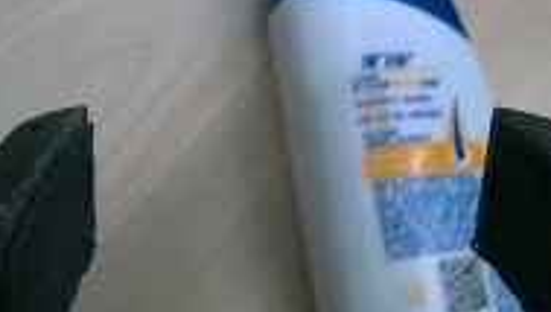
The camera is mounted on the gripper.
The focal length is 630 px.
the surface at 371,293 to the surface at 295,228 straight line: 3.9 centimeters.
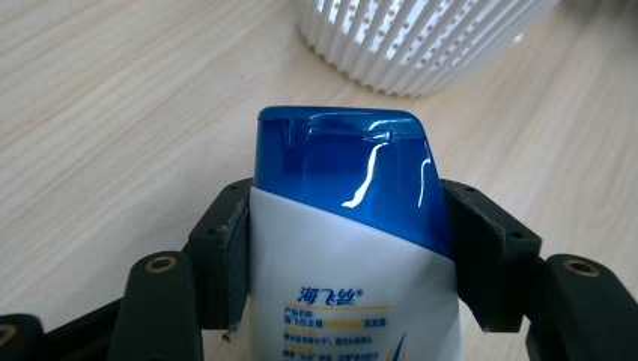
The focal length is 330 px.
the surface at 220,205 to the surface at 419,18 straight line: 10.7 centimeters.
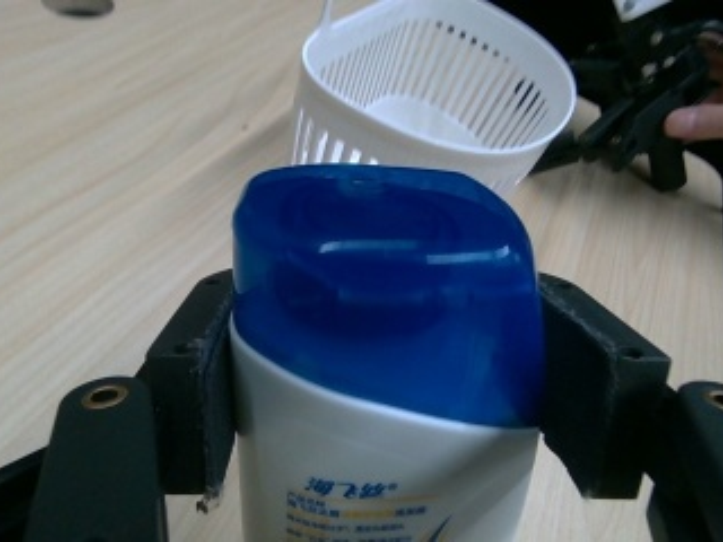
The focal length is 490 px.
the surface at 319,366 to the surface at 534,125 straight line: 25.2 centimeters.
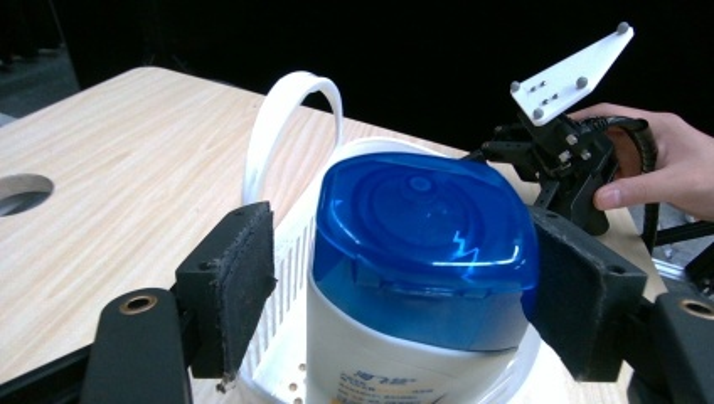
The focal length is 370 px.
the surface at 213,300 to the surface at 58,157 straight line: 33.1 centimeters.
